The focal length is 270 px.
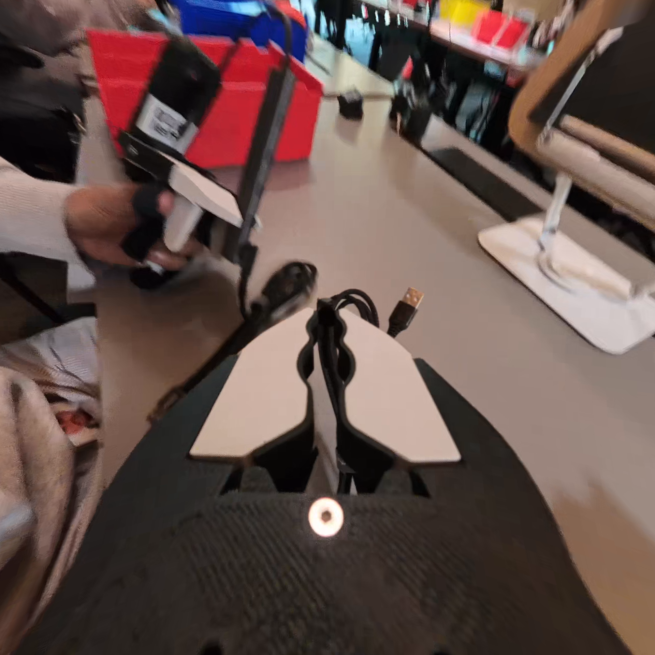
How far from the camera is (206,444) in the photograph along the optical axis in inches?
2.63

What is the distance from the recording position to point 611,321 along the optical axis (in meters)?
0.34

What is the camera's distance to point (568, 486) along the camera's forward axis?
225 millimetres

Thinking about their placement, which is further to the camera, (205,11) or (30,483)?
(205,11)

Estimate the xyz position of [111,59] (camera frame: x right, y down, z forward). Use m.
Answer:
(-0.325, -0.403, 0.414)

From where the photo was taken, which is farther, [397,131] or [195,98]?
[397,131]

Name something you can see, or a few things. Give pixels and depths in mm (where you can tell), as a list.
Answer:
- bar [263, 141]: 174 mm
- red bin [220, 106]
- black cable coil [288, 284]
- grey table [407, 184]: 487 mm
- bundled black USB cable [357, 302]

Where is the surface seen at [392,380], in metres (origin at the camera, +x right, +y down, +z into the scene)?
(0.021, 0.017, 0.087)

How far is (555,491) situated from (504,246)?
0.33m

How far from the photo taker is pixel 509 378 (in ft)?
0.92

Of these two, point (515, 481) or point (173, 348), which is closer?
point (515, 481)

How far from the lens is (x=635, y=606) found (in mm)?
185

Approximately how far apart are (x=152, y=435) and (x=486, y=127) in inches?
96.67

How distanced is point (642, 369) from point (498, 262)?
0.20 metres

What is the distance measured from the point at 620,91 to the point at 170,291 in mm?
469

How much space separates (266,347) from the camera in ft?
0.33

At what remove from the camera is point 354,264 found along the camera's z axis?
346 millimetres

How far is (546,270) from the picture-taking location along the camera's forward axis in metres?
0.38
